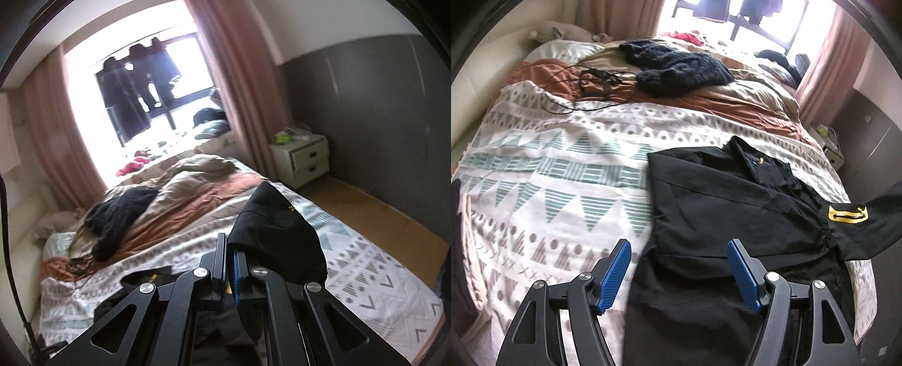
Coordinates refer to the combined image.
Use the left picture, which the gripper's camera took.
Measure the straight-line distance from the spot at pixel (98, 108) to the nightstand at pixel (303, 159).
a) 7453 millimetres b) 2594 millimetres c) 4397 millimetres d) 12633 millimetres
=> b
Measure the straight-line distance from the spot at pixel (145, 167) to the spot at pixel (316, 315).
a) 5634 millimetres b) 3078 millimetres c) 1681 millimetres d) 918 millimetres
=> c
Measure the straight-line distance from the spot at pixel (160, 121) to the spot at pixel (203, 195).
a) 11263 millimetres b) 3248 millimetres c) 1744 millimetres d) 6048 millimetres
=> c
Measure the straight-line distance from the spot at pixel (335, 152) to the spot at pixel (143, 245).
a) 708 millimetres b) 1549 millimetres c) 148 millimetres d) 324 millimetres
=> b
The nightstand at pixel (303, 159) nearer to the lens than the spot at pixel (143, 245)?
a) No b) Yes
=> a
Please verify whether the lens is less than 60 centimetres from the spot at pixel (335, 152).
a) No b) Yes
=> a
